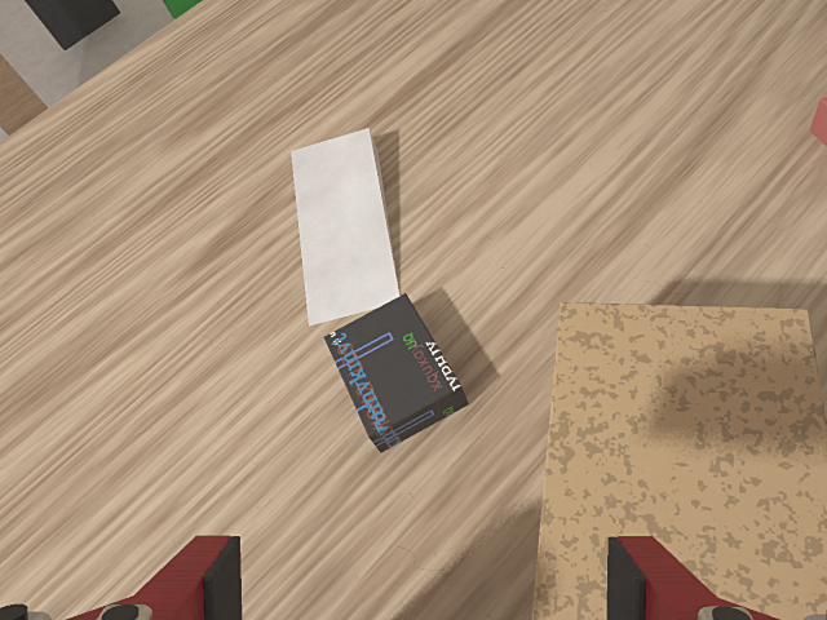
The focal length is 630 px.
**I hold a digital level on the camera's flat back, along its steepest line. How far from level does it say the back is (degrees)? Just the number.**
37

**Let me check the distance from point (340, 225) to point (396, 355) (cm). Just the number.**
11.9

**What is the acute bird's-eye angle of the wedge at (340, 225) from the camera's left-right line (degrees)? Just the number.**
82

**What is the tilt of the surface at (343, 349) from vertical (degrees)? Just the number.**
90

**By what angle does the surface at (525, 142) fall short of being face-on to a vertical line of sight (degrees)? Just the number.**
0

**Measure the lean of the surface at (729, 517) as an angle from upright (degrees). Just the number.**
90

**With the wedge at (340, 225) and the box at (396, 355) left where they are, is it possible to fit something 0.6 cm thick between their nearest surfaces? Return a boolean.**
True

